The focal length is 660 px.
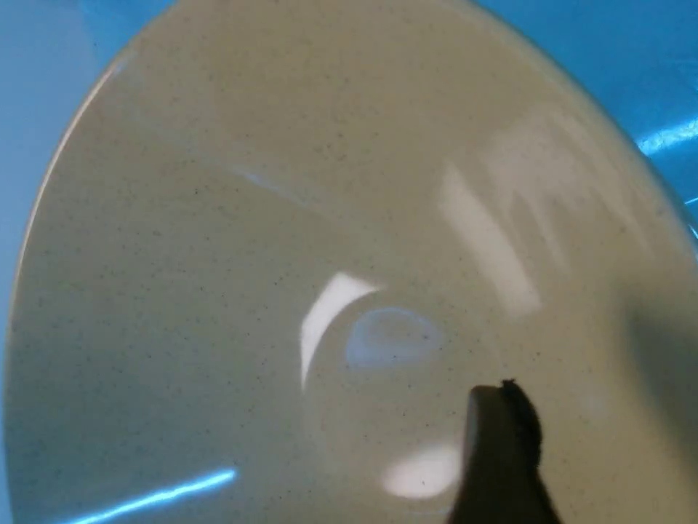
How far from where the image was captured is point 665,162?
263mm

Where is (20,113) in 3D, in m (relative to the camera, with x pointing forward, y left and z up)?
(0.398, 0.195, 0.088)

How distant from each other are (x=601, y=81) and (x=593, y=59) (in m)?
0.010

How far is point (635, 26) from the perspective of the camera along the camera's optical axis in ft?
0.883

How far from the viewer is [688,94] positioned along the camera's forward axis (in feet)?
0.855

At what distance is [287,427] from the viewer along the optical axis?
20.6 centimetres

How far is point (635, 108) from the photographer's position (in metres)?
0.267

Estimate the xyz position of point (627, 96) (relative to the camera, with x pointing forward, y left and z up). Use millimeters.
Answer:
(269, -114, 68)

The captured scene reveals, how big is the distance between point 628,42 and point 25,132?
0.332 metres

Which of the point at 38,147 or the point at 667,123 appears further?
the point at 38,147

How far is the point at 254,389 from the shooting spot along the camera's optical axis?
20.7 centimetres

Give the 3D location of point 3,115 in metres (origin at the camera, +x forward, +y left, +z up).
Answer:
(0.403, 0.208, 0.088)

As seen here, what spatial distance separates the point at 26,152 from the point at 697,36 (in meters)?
0.357

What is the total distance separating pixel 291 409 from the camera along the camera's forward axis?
0.679 ft

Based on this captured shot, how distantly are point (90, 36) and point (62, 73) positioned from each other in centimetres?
2.7

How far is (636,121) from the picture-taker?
267 millimetres

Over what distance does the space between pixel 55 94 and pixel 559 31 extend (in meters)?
0.283

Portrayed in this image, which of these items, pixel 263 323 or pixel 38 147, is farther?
pixel 38 147

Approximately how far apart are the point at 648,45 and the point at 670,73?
1.5 centimetres

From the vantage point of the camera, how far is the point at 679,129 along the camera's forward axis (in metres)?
0.261
